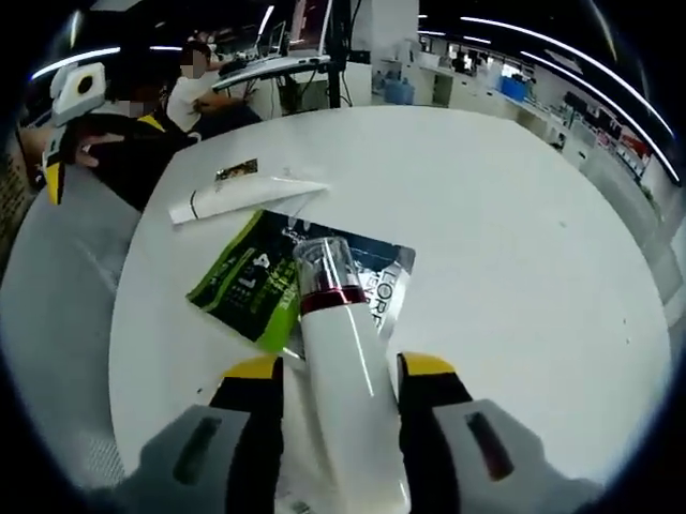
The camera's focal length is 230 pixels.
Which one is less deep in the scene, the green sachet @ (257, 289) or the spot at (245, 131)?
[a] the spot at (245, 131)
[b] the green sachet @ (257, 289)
[b] the green sachet @ (257, 289)

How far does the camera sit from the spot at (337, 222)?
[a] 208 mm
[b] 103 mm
[a] 208 mm

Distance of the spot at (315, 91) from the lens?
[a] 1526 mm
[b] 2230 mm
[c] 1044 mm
[a] 1526 mm

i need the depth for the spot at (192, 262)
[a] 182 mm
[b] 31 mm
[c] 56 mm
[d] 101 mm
[a] 182 mm

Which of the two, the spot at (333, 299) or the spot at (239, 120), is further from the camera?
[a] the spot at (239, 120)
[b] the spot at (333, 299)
[a] the spot at (239, 120)

